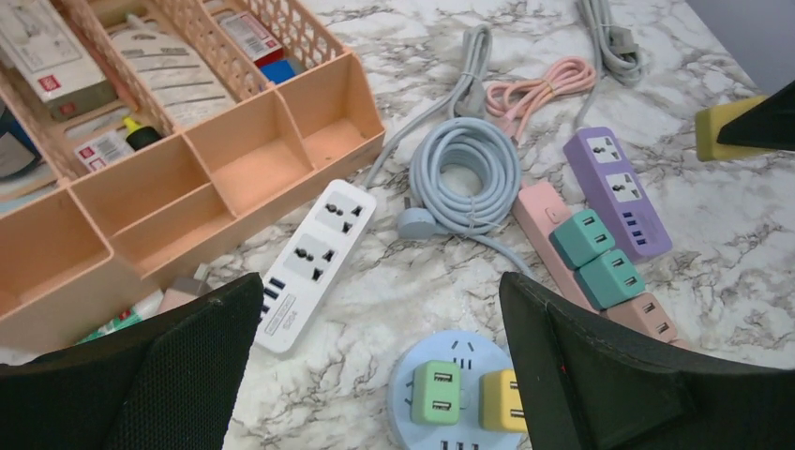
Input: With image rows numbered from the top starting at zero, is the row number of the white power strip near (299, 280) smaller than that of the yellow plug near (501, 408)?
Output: yes
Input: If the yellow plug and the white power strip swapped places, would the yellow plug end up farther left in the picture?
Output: yes
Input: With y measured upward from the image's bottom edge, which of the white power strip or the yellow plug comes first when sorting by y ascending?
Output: the yellow plug
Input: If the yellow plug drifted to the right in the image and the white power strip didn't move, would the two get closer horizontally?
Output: no
